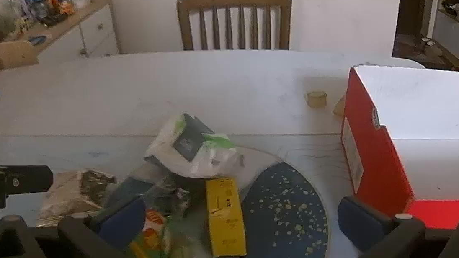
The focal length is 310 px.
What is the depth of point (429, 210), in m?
0.19
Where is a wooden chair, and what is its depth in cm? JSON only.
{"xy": [235, 18], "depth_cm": 125.7}
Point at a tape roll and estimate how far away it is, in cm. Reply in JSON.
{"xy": [316, 99], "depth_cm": 47.7}
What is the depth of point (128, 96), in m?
0.53
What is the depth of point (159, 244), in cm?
25.7
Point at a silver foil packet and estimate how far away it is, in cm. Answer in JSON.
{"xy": [77, 192], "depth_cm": 28.7}
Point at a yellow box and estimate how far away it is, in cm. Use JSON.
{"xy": [226, 217], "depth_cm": 27.7}
